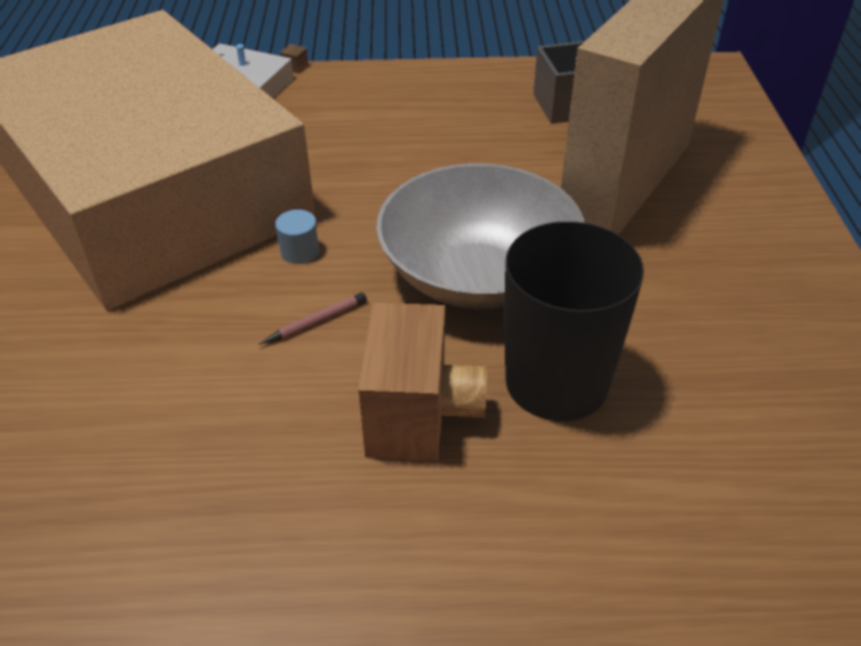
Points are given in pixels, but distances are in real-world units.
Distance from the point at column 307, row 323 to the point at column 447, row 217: 15 cm
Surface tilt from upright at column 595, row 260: 2°
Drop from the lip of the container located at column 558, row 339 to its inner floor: 10 cm
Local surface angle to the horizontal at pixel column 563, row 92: 90°
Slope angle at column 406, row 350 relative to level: 0°
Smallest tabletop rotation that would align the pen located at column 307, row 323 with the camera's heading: 56°
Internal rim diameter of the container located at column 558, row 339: 8 cm
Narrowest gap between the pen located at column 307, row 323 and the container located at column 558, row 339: 12 cm
